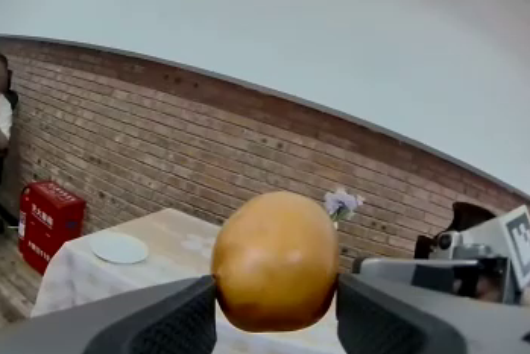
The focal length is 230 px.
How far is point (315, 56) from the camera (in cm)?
105.4
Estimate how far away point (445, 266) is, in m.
0.146
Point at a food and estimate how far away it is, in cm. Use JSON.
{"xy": [275, 260], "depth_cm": 10.6}
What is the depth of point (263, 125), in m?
1.178
